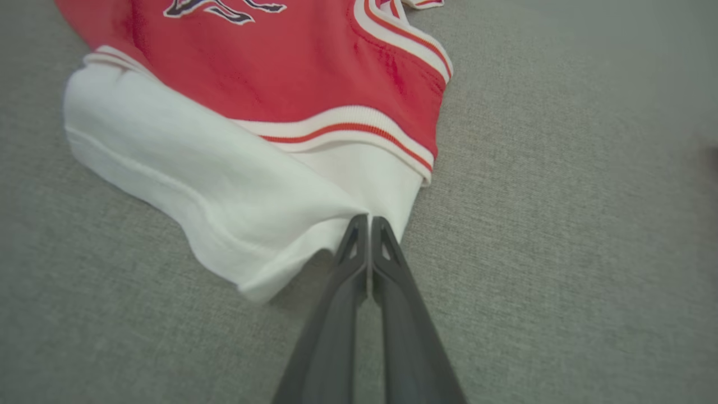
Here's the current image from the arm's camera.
Of the spot at column 130, row 88 and the spot at column 470, row 47, the one in front from the camera's view is the spot at column 130, row 88.
The camera sees the spot at column 542, row 381 at a depth of 9.9 centimetres.
Seen from the camera, the spot at column 597, row 242 lies at a depth of 12.9 centimetres.
The vector from the spot at column 101, row 154 to the spot at column 612, row 48 has a length of 39.6 centimetres.
The distance from the camera to the spot at column 584, row 329 is 10.9 centimetres.
